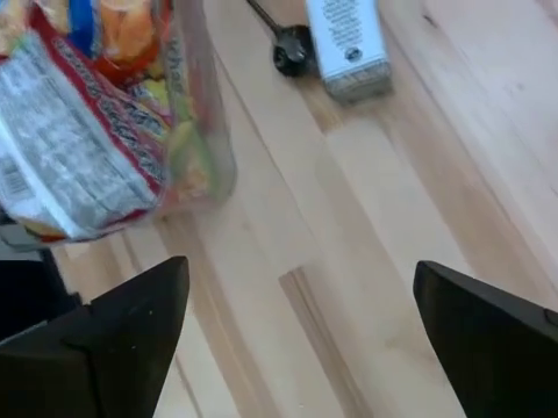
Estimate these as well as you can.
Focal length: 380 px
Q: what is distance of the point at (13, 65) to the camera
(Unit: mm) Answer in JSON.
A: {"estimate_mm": 198}
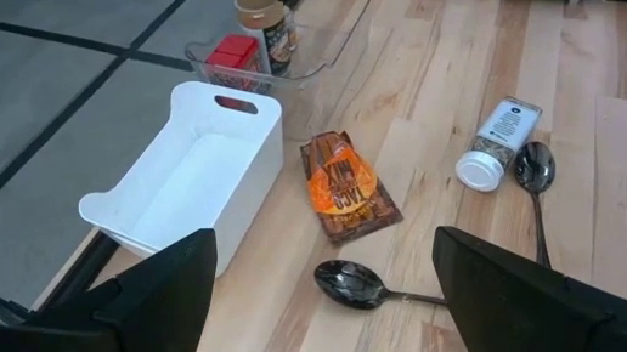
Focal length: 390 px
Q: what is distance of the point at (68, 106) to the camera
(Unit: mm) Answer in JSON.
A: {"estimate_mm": 1962}
